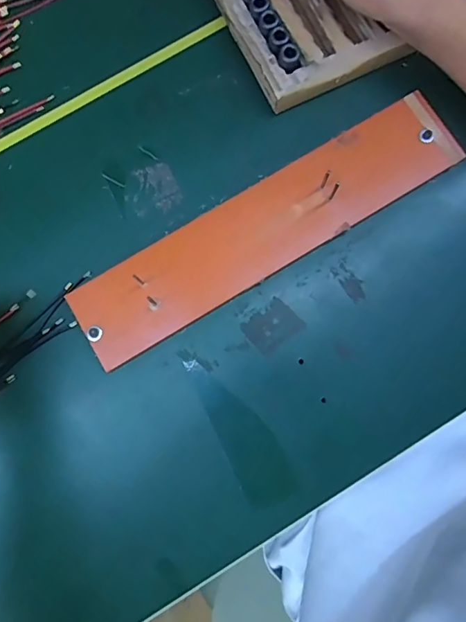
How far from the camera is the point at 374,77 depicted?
16.00 inches

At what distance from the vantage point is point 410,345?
39.5 cm

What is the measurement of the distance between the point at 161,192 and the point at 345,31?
211 millimetres

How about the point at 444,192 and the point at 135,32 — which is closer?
the point at 444,192

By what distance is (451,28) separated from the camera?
13.79 inches

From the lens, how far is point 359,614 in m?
0.301

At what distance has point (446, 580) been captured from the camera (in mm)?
239

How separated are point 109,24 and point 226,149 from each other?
16.8 centimetres

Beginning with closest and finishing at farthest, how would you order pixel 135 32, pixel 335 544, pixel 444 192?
1. pixel 335 544
2. pixel 444 192
3. pixel 135 32

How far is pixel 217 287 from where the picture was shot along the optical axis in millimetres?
383

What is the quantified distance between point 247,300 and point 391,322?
12.1cm

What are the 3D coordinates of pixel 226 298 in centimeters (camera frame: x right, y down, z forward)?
(-0.6, -1.0, 38.5)

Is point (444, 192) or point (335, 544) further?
point (444, 192)

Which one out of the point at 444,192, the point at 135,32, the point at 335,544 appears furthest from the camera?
the point at 135,32

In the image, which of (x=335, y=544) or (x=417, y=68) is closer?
(x=335, y=544)

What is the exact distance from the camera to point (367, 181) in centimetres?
39.5

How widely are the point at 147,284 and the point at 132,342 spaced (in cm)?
4.8

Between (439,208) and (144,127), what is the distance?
26.0 centimetres

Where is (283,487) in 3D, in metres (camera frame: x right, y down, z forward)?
(0.039, 0.135, 0.367)

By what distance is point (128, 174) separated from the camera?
1.320 ft

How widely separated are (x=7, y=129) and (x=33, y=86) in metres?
0.048

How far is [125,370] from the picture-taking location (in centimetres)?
38.5

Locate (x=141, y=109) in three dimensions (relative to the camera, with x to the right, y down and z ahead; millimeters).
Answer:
(-80, -177, 407)
